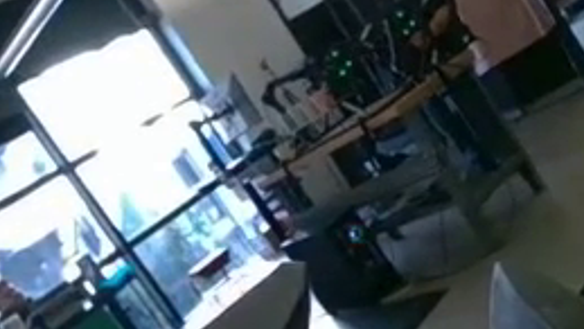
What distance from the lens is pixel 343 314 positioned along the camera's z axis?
13.465 ft

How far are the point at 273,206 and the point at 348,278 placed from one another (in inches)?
33.13

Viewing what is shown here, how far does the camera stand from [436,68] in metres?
3.850

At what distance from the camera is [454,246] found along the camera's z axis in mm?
3836

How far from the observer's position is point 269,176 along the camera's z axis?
464.6 centimetres

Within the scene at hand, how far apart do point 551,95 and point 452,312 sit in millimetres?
2676

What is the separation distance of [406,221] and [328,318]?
2.364 ft

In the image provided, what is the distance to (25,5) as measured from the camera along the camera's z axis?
568.6 cm

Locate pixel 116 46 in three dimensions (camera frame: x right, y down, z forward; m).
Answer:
(-1.323, -0.898, 5.742)

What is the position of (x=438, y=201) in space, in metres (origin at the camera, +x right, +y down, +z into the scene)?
(0.837, 0.211, 4.137)

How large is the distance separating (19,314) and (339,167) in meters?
2.149

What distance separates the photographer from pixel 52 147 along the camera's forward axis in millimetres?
5380

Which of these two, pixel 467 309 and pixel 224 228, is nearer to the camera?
pixel 467 309

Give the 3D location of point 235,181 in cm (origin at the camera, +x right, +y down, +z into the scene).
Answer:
(-38.6, 12.1, 525.8)

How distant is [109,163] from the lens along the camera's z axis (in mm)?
5462

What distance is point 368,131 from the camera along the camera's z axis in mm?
3895

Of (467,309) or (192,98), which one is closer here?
(467,309)

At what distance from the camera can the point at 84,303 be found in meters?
4.668

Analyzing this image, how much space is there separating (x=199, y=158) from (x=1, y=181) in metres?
1.373

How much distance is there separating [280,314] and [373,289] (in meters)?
3.961
